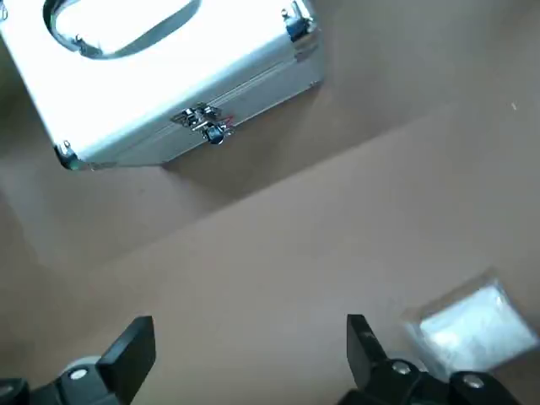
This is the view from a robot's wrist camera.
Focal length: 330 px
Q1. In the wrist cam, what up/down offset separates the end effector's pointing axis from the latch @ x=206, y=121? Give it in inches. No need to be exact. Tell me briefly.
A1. 4 inches up.

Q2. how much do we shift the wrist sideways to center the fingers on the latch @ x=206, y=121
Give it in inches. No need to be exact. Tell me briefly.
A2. Should be 2 inches left.

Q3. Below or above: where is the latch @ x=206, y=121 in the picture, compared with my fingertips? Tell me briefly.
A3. In the picture, the latch @ x=206, y=121 is above the fingertips.

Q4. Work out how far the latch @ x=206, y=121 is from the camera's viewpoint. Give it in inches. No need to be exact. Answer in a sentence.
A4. I'd estimate 12 inches.

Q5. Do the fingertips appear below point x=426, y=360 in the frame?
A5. No.

